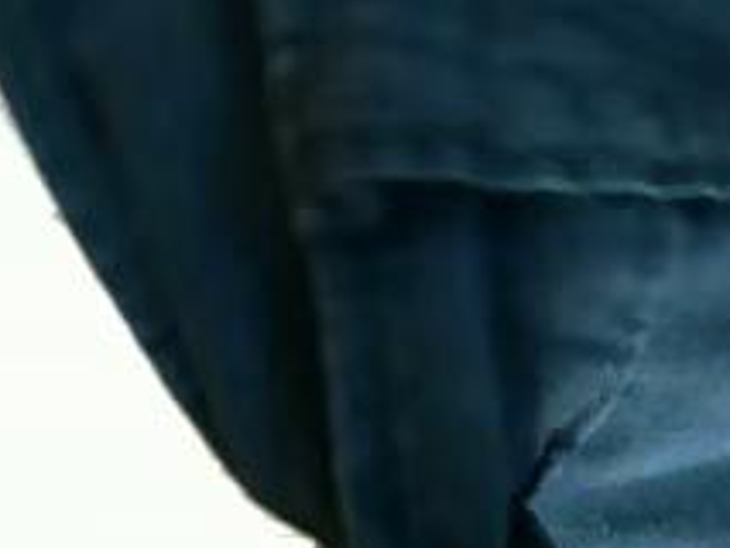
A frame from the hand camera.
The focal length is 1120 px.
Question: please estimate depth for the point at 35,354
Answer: About 243 mm.

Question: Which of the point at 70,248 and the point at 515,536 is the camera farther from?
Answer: The point at 70,248.

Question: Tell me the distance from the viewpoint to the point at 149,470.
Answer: About 268 mm.

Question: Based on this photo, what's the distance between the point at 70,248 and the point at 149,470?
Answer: About 64 mm.

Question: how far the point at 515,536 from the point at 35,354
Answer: About 175 mm.

